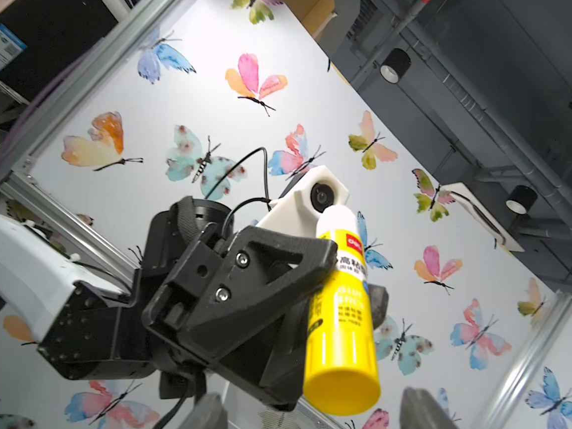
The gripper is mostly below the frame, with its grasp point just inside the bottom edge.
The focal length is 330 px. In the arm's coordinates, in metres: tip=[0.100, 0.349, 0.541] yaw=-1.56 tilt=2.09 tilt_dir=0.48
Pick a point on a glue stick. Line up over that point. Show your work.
Glue stick: pixel (342, 329)
Going straight down, the gripper lands at: (309, 413)
Error right in the picture ≈ -0.004 m
Error up in the picture ≈ 0.012 m
Picture right, in the arm's axes = (cos(yaw), sin(yaw)) = (cos(-1.56), sin(-1.56)) = (0.011, -1.000)
Picture up, in the arm's axes = (-sin(yaw), cos(yaw)) = (1.000, 0.011)
Move = error right · picture right + error up · picture up = -0.004 · (0.011, -1.000) + 0.012 · (1.000, 0.011) = (0.012, 0.004) m
Goal = tip + move = (0.100, 0.349) + (0.012, 0.004) = (0.112, 0.353) m
Length of the move = √(0.012² + 0.004²) = 0.013 m
Lined up before the move (within 0.02 m)? 0.013 < 0.02, so yes
